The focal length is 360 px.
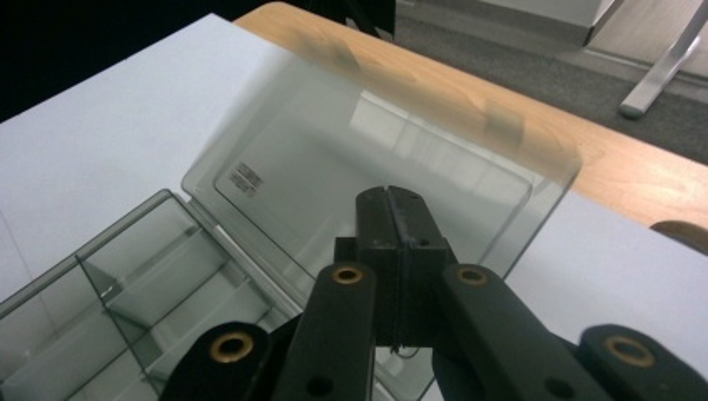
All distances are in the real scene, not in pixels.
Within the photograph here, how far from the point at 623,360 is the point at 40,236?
36.3 cm

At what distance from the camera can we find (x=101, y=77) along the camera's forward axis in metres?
0.408

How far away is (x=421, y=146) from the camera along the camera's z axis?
0.292m

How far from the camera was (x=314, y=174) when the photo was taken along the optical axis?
288mm

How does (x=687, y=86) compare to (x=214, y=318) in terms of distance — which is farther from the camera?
(x=687, y=86)

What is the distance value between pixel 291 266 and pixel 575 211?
0.634 ft

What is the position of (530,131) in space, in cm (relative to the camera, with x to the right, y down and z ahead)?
(15.7, -6.1, 32.1)

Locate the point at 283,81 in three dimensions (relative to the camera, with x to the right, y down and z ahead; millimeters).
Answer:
(-71, -120, 367)

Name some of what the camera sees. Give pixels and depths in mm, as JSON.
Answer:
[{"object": "lid", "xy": [351, 157], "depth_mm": 294}]

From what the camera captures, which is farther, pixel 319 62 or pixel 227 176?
pixel 319 62

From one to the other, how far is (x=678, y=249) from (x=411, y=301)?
0.233m

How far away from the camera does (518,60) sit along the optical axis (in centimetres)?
135.1

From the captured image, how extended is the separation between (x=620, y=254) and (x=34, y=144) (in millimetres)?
496

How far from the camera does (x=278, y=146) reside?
312 millimetres

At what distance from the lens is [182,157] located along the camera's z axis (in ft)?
1.038

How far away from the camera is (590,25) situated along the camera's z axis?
4.393 ft

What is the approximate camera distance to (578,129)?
317mm

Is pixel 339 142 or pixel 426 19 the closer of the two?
pixel 339 142
